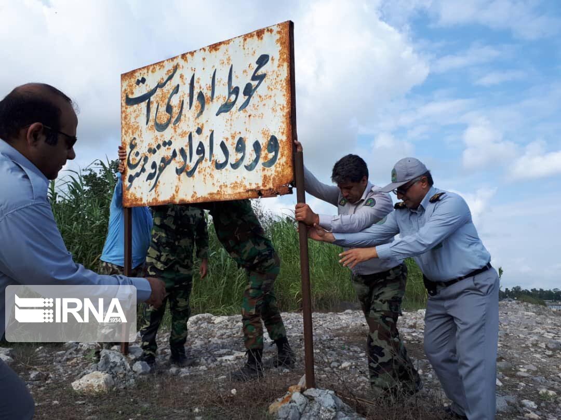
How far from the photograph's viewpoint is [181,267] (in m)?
4.37

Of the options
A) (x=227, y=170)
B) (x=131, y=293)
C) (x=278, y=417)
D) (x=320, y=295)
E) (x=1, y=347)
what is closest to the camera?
(x=131, y=293)

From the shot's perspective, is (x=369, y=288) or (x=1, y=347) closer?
(x=369, y=288)

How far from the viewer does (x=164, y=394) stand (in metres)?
3.72

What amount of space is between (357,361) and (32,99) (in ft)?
12.6

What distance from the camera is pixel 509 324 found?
293 inches

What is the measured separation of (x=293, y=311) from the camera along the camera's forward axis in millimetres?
8242

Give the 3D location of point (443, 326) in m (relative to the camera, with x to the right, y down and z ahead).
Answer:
(1.10, 0.79, 3.32)

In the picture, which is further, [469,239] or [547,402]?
[547,402]

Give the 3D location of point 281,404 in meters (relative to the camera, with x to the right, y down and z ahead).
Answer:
(0.00, 1.23, 3.11)

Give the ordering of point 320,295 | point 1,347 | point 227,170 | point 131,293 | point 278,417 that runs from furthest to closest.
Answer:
point 320,295, point 1,347, point 227,170, point 278,417, point 131,293

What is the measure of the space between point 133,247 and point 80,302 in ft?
8.16

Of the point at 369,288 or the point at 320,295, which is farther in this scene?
the point at 320,295

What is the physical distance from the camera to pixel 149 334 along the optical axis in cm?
436

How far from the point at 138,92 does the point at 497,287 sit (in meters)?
3.40

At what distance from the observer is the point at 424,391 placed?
386 centimetres

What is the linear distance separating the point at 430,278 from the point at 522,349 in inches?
138

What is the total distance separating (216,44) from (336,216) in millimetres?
1613

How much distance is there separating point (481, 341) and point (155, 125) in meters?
3.06

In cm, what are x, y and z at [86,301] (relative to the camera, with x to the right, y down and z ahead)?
(-88, 42, 223)

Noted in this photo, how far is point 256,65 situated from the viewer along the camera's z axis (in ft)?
11.3

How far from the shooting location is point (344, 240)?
3426mm

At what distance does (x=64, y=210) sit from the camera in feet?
24.1
